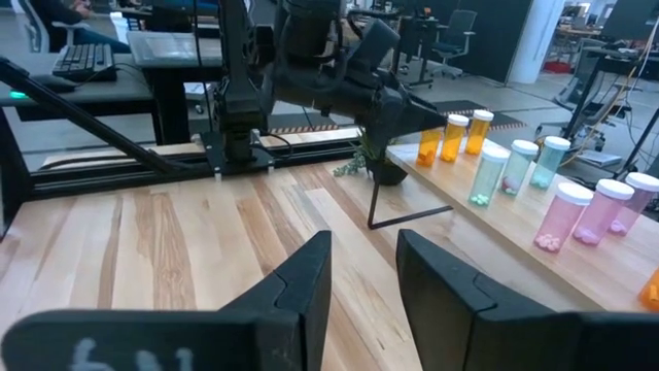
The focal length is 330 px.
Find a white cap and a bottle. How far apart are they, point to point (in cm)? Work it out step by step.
White cap: pixel (612, 189), depth ~ 29.3 cm
Bottle: pixel (573, 197), depth ~ 28.1 cm
Gap in the image plane ~ 4.4 cm
Depth gap = 29.3 - 28.1 = 1.2 cm
Straight-line distance = sqrt(gap in the image plane**2 + depth gap**2) = sqrt(4.4**2 + 1.2**2) = 4.6 cm
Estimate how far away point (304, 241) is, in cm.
52.4
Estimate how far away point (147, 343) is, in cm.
3.5
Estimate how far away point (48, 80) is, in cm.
84.0
